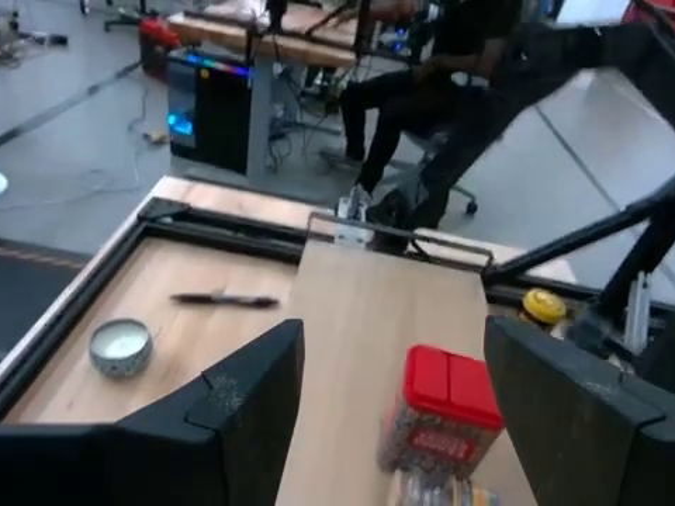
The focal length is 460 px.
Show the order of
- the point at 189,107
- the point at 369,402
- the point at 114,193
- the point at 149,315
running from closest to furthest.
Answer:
1. the point at 369,402
2. the point at 149,315
3. the point at 114,193
4. the point at 189,107

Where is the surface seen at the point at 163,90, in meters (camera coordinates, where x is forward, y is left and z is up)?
(3.465, 1.303, 1.221)

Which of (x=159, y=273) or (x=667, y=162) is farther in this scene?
(x=667, y=162)

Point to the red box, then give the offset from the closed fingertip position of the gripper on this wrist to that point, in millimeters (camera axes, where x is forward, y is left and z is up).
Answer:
(452, 401), offset (150, -52, -65)

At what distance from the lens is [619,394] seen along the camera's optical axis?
0.06 meters

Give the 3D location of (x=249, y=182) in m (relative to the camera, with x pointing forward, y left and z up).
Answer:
(2.479, 0.471, 0.382)

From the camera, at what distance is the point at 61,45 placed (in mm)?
3892

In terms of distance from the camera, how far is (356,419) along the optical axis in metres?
0.33

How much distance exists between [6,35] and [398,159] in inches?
134.30

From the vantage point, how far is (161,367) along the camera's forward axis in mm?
516

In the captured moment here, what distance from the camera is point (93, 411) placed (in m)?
0.46

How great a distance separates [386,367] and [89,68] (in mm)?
4017

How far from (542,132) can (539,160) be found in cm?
73.0

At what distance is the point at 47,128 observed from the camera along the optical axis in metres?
2.66

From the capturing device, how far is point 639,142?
13.099 ft

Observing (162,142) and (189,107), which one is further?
(162,142)

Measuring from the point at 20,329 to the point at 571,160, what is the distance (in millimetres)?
3734

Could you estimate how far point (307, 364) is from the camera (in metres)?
0.37
